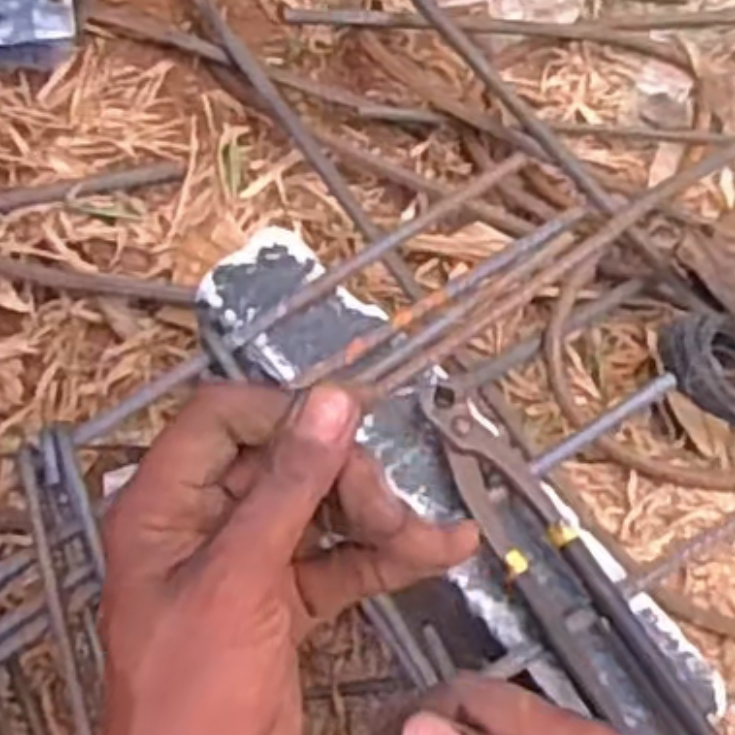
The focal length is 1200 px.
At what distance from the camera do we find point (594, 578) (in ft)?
2.039

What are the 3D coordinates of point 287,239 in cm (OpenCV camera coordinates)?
(-4.6, -7.6, 70.4)

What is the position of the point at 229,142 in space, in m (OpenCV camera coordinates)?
(-0.110, -0.181, 0.952)

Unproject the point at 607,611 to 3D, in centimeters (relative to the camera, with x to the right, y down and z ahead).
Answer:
(12.2, 12.2, 61.7)

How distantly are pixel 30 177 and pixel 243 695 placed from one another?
606mm

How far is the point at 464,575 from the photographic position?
0.634 meters

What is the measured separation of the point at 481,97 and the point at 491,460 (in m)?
0.456

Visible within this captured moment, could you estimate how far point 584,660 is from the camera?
0.613 m

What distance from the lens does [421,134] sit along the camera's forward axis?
100.7cm

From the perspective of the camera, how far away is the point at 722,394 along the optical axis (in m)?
0.851

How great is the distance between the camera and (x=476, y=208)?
3.221 feet

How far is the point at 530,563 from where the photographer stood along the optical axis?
63.0 cm

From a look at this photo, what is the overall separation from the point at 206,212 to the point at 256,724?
1.985ft

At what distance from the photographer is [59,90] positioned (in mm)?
901

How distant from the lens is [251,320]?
2.218 feet
